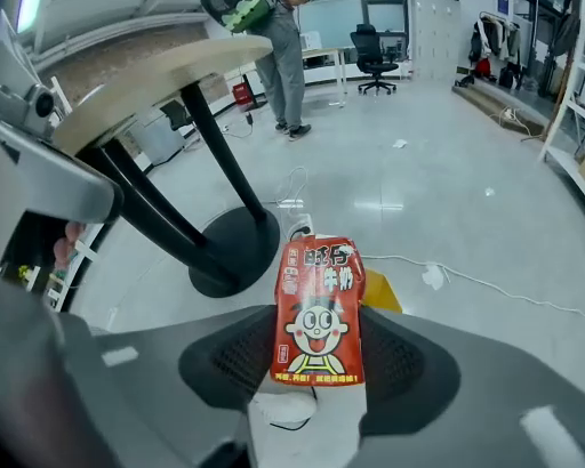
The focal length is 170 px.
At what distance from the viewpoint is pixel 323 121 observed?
1640mm

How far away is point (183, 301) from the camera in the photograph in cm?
82.0

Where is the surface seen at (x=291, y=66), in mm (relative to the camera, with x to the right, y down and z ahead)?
(-64, -1452, 1145)

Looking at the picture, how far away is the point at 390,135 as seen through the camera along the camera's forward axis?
117.0cm

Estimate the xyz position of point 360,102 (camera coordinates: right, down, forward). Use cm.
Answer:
(85.4, -177.5, 183.2)

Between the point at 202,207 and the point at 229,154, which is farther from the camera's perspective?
the point at 202,207

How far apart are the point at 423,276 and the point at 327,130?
4.928 feet

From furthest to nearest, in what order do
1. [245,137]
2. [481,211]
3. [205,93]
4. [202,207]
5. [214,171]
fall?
[205,93] → [245,137] → [214,171] → [202,207] → [481,211]

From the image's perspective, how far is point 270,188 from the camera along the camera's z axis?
1142 millimetres

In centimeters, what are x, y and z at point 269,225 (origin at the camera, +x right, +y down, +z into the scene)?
(-12.7, -4.6, 93.7)

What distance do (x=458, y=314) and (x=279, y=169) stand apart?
1.339m

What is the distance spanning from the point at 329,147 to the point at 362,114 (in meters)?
0.818

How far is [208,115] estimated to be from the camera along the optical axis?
0.556 meters

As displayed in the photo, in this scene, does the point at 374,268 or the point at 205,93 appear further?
the point at 205,93

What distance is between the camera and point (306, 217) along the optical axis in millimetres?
853

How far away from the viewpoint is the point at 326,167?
111.5 cm

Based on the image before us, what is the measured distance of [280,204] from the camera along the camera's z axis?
101.5cm

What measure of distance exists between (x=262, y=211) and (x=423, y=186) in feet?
3.026

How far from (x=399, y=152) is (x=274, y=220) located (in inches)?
39.11

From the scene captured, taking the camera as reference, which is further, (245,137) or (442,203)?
(245,137)

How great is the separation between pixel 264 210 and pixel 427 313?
2.976 ft

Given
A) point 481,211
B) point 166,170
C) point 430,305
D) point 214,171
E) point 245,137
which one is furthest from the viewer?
point 166,170

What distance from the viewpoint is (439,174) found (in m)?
0.793
